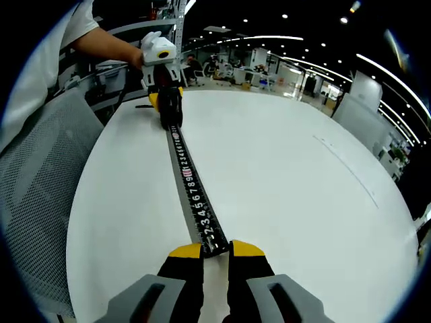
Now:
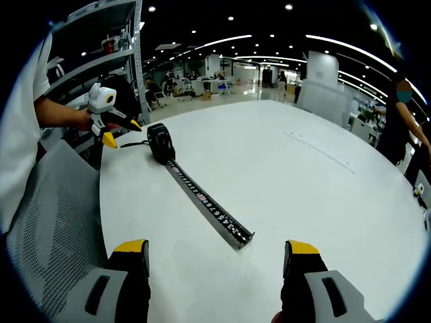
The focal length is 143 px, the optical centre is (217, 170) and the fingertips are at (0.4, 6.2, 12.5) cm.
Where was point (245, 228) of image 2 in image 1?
[223, 231]
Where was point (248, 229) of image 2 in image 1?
[225, 235]
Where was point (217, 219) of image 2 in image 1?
[192, 207]
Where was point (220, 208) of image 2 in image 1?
[203, 193]
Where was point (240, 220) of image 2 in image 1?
[222, 218]
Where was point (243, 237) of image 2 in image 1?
[216, 244]
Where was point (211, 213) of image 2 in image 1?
[188, 196]
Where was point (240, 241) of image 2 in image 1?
[209, 247]
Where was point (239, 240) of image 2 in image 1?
[208, 246]
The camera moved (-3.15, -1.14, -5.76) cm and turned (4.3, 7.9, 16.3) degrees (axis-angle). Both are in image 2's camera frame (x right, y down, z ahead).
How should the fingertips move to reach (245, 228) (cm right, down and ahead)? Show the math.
Match in image 1: (223, 231)
Lens distortion: small
Corrected for the turn = (223, 231) rotated by (-4.3, -7.9, -16.3) degrees = (222, 242)
Parallax in x = 222 − 245 = -23 px
Pixels from centre = 222 − 217 = 5 px
Depth = (focal length × move right − pixels from centre × move ahead) / parallax = (143 × (-3.15) − 5 × (-5.76)) / (-23) = (-450.45 − (-28.8)) / (-23) = -421.65 / (-23) = 18.3 cm
Right of the camera ≈ 3.9 cm
Down from the camera ≈ 8.0 cm
From the fingertips = (right, down, depth) − fingertips = (3.9, 8.0, 18.3) − (0.4, 6.2, 12.5) = (3.5, 1.8, 5.8) cm
Is that point where the fingertips would close? no
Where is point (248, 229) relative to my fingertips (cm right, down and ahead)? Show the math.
Match in image 1: (225, 235)
Lens distortion: small
Corrected for the turn = (225, 235) rotated by (-4.3, -7.9, -16.3) degrees = (225, 246)
Parallax in x = 225 − 248 = -23 px
Pixels from centre = 225 − 217 = 8 px
Depth = (focal length × move right − pixels from centre × move ahead) / parallax = (143 × (-3.15) − 8 × (-5.76)) / (-23) = (-450.45 − (-46.08)) / (-23) = -404.37 / (-23) = 17.6 cm
Right of the camera ≈ 4.1 cm
Down from the camera ≈ 8.0 cm
From the fingertips = (right, down, depth) − fingertips = (4.1, 8.0, 17.6) − (0.4, 6.2, 12.5) = (3.7, 1.8, 5.1) cm
Is that point where the fingertips would close? no
